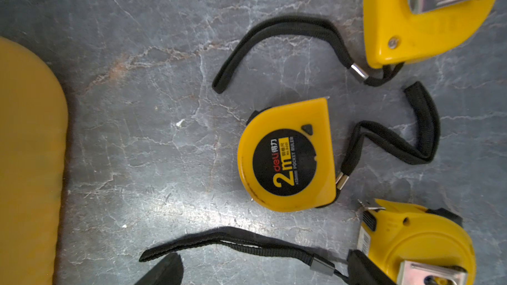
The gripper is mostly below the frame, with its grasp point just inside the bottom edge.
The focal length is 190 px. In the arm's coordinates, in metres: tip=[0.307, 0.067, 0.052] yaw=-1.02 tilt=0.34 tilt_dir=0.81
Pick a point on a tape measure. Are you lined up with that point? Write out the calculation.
Tape measure: at (415, 241)
Going straight down, the gripper lands at: (269, 225)
Offset right in the picture ≈ 0.083 m
Offset up in the picture ≈ 0.009 m (measured in the arm's xy plane; from this camera angle, the point appears below the landing spot)
Picture right, in the arm's axes = (cos(yaw), sin(yaw)) = (cos(-1.02), sin(-1.02)) = (0.523, -0.852)
Picture up, in the arm's axes = (-sin(yaw), cos(yaw)) = (0.852, 0.523)
Move = offset right × picture right + offset up × picture up = 0.083 × (0.523, -0.852) + 0.009 × (0.852, 0.523) = (0.051, -0.066) m
Goal = tip + move = (0.307, 0.067) + (0.051, -0.066) = (0.358, 0.001) m
Distance to move = √(0.051² + (-0.066)²) = 0.083 m
Lined up (within 0.02 m)? 0.083 ≥ 0.02, so no
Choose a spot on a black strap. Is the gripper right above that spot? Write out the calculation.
Black strap: at (289, 24)
Going straight down, the gripper lands at: (269, 225)
Offset right in the picture ≈ 0.012 m
Offset up in the picture ≈ 0.125 m
Picture right, in the arm's axes = (cos(yaw), sin(yaw)) = (cos(-1.02), sin(-1.02)) = (0.523, -0.852)
Picture up, in the arm's axes = (-sin(yaw), cos(yaw)) = (0.852, 0.523)
Move = offset right × picture right + offset up × picture up = 0.012 × (0.523, -0.852) + 0.125 × (0.852, 0.523) = (0.113, 0.055) m
Goal = tip + move = (0.307, 0.067) + (0.113, 0.055) = (0.420, 0.122) m
Distance to move = √(0.113² + 0.055²) = 0.126 m
Lined up (within 0.02 m)? 0.126 ≥ 0.02, so no
